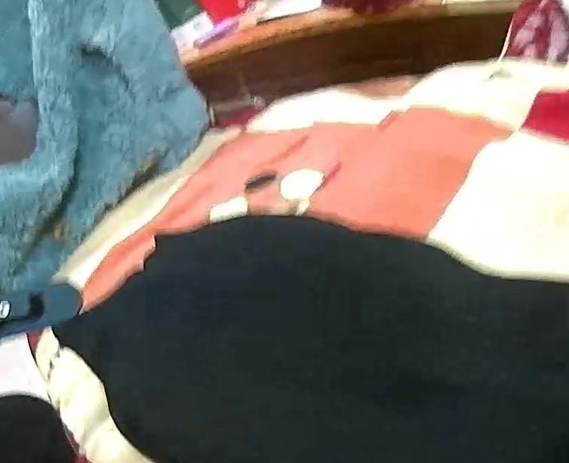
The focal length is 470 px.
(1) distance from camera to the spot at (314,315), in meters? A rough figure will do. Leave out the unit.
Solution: 0.20
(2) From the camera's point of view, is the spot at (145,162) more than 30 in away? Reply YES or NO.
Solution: NO
